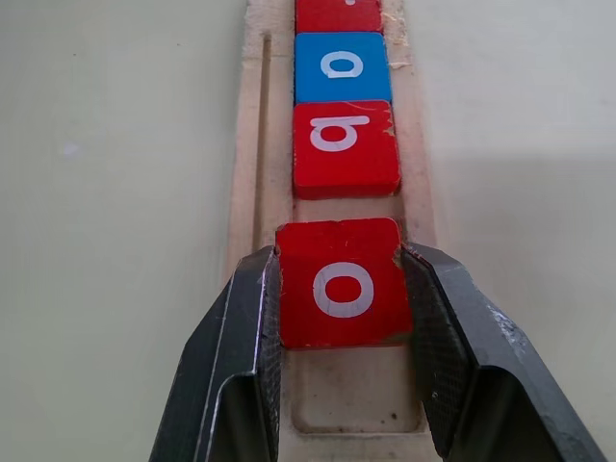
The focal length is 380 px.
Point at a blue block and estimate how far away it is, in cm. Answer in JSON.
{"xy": [356, 50], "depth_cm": 12.8}
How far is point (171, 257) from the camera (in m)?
0.112
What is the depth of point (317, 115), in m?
0.118
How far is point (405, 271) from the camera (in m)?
0.092
